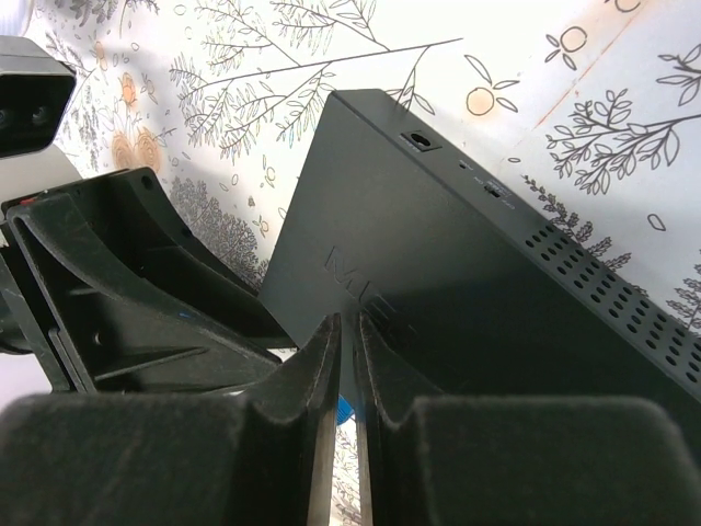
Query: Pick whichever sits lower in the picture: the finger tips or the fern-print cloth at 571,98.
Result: The finger tips.
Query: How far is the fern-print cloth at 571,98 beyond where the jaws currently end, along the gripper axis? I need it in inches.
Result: 0.9 in.
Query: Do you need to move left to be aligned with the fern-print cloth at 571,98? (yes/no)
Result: No.
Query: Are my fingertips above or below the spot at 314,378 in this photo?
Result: Above.
